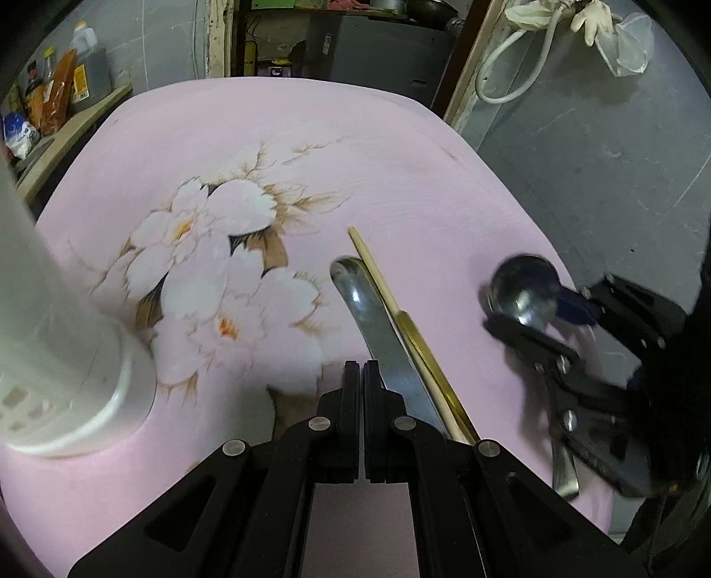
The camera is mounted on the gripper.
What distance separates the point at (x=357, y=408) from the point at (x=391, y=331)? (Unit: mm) 51 millimeters.
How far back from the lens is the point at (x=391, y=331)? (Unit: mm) 133 millimeters.
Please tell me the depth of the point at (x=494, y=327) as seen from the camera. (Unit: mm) 136 millimeters.
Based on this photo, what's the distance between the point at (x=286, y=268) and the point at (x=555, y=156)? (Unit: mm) 765 millimeters.
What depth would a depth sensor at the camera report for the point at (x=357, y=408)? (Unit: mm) 91 millimeters.
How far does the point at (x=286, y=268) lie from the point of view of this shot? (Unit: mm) 138 millimeters.
